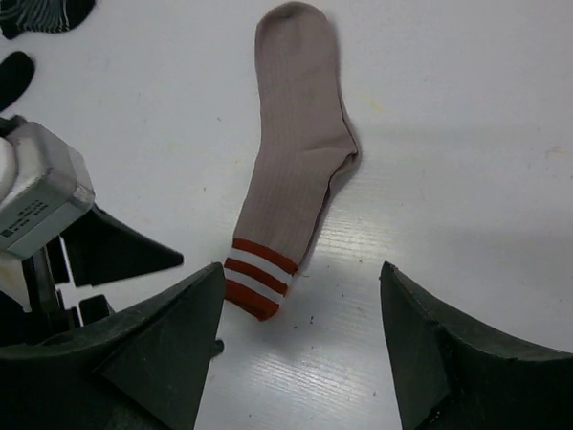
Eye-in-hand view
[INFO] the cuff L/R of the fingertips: Left.
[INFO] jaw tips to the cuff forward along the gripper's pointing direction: 9.8 cm.
